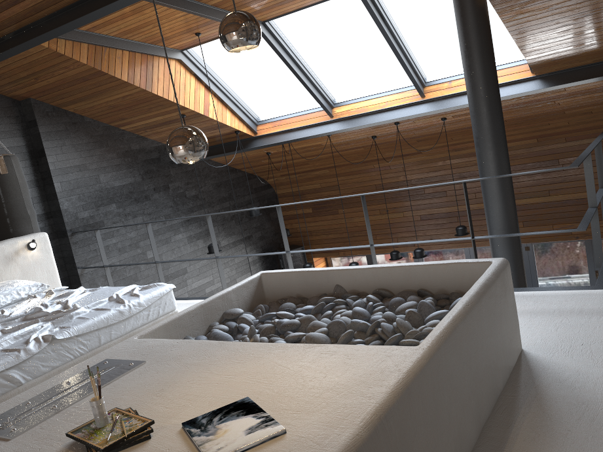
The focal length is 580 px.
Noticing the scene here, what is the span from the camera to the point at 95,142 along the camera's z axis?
7891mm

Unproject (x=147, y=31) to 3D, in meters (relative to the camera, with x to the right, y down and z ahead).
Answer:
(-1.70, -2.15, 6.49)

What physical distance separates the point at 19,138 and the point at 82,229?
4.38 feet

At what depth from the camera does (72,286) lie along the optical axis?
7.61m

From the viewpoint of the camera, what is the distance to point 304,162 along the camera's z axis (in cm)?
989

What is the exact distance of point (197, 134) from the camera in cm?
202

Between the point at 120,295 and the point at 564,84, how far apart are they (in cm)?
499

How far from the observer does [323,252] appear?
36.2 ft

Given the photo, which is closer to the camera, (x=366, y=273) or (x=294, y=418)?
(x=294, y=418)

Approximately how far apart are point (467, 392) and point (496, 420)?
0.33 metres

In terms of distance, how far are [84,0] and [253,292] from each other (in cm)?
293

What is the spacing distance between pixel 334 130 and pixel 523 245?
395 cm

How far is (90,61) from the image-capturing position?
6.27m

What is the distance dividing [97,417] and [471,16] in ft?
14.4

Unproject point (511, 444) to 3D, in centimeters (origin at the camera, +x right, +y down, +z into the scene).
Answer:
(93, 97, 254)

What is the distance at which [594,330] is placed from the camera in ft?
11.6

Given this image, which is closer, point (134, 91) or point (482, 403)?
point (482, 403)

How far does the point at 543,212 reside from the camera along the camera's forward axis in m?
8.76

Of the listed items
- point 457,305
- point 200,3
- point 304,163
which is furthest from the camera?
point 304,163

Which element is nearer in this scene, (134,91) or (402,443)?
(402,443)

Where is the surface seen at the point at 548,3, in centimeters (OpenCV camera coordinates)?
(211, -190, 495)

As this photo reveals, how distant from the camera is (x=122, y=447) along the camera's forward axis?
6.50 ft

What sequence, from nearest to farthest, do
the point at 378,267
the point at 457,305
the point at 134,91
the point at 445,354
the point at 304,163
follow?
the point at 445,354 < the point at 457,305 < the point at 378,267 < the point at 134,91 < the point at 304,163
